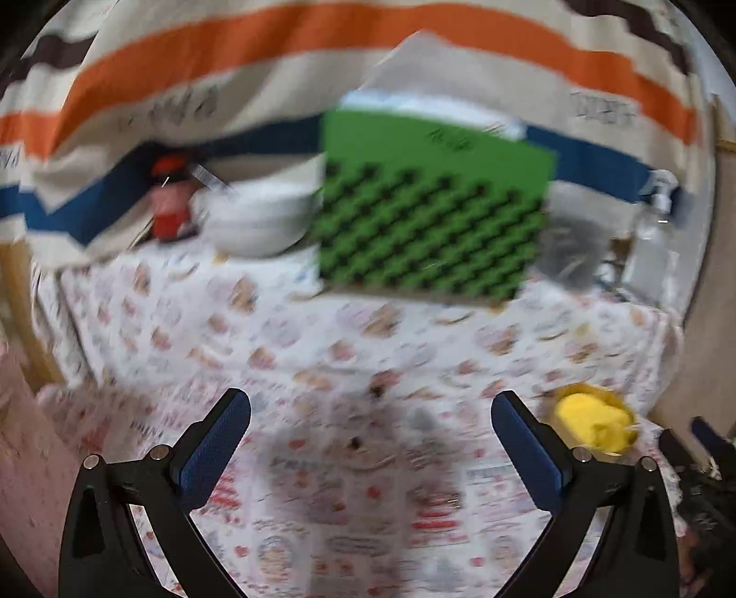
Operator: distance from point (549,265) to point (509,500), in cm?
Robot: 25.3
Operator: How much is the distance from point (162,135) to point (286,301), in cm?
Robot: 22.7
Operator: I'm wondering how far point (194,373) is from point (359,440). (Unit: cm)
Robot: 21.0
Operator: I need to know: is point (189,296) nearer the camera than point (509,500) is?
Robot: No
